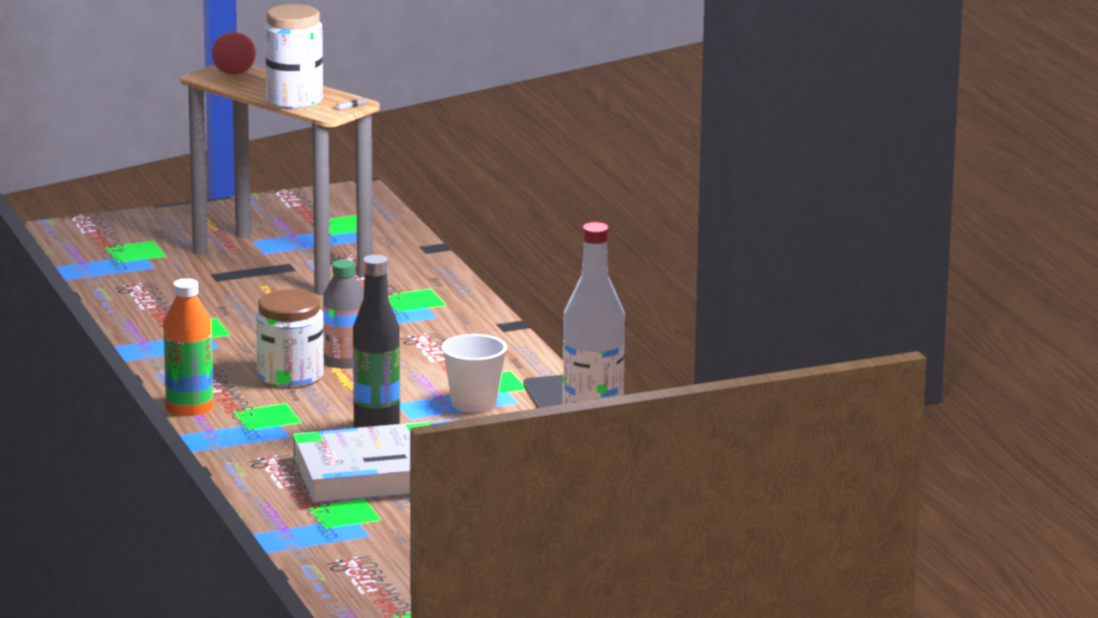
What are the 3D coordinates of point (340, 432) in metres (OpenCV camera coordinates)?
(-0.262, 0.155, 4.771)

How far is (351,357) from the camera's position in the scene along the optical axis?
5.04 metres

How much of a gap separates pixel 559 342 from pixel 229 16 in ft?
4.32

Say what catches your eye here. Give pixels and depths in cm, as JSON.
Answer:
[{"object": "cup", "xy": [473, 371], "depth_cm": 487.9}]

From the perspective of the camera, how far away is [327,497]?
465.4cm

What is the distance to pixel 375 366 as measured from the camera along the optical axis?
480.0 cm

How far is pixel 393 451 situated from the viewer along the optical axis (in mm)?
4717

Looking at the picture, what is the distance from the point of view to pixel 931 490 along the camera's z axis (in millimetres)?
6828

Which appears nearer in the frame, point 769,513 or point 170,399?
point 769,513

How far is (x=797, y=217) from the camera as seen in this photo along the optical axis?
692.4 centimetres

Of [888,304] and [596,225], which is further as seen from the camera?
[888,304]

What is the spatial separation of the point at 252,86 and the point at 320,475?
84.9 cm

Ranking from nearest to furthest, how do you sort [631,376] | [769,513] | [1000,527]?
1. [769,513]
2. [1000,527]
3. [631,376]

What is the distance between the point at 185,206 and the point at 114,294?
357mm

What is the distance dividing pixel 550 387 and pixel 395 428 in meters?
0.27

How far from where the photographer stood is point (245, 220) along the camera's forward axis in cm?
547.3

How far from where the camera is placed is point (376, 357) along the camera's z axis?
479.5 cm

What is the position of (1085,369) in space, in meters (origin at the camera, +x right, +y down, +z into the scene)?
(1.038, 0.117, 7.350)
